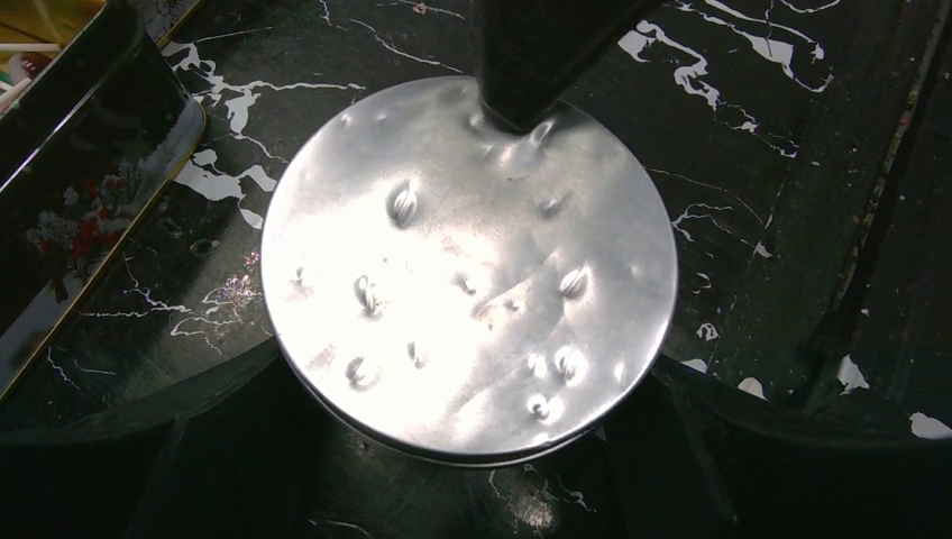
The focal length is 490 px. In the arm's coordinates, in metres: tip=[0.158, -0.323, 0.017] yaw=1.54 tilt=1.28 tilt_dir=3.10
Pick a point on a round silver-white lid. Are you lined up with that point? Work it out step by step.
Round silver-white lid: pixel (472, 270)
Going straight down, the gripper lands at: (459, 332)
Offset right in the picture ≈ 0.001 m
Offset up in the picture ≈ -0.005 m (measured parallel to the ground, though from here the point appears above the landing spot)
Picture right, in the arm's axes = (cos(yaw), sin(yaw)) = (cos(1.54), sin(1.54)) = (0.031, 1.000)
Picture up, in the arm's axes = (-sin(yaw), cos(yaw)) = (-1.000, 0.031)
Move = offset right × picture right + offset up × picture up = 0.001 × (0.031, 1.000) + (-0.005) × (-1.000, 0.031) = (0.005, 0.001) m
Goal = tip + move = (0.158, -0.323) + (0.005, 0.001) = (0.163, -0.322) m
Length of the move = √(0.005² + 0.001²) = 0.005 m
Lined up (within 0.02 m)? 0.005 < 0.02, so yes
